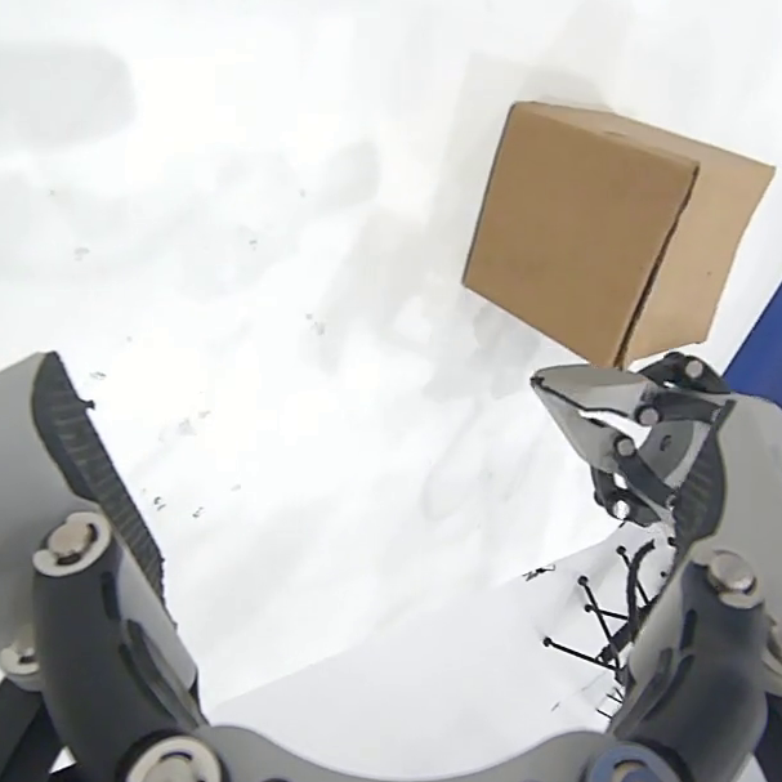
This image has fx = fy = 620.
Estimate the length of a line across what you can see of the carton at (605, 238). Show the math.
Actual span ≈ 11.2 cm
Endpoints: (484, 198), (727, 279)
Apparent span = √((727 - 484)² + (279 - 198)²) = 256 px
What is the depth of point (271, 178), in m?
0.19
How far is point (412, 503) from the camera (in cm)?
37.2
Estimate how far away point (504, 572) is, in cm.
55.8
